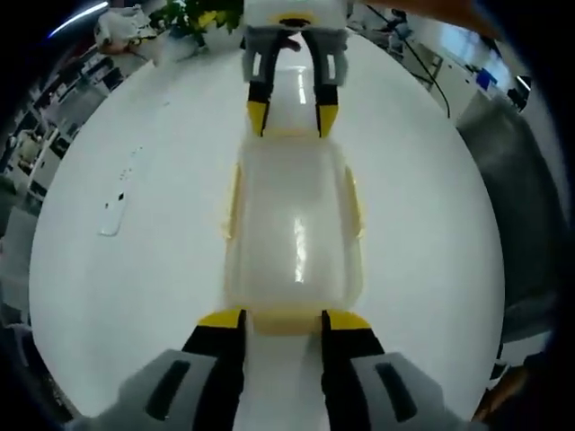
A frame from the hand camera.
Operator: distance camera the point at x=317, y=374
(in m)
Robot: around 0.116 meters
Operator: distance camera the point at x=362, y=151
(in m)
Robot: around 0.194 meters
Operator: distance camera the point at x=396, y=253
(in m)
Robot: around 0.151 meters
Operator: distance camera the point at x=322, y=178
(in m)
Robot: around 0.180 meters
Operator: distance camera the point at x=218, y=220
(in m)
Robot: around 0.166 meters
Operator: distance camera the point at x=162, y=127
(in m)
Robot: around 0.229 meters
